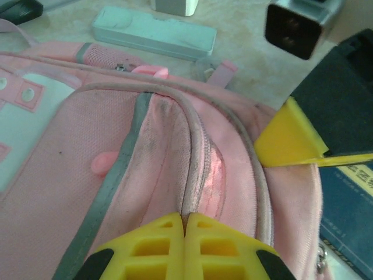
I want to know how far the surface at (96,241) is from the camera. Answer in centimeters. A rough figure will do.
I'd say 11 cm.
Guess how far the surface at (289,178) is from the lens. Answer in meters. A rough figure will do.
About 0.13 m.
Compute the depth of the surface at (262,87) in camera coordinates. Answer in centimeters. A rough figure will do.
36 cm, roughly.
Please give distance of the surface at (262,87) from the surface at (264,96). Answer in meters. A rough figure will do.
approx 0.02 m
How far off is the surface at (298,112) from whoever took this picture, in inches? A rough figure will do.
Somewhere near 5 in.
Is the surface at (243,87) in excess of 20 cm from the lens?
yes
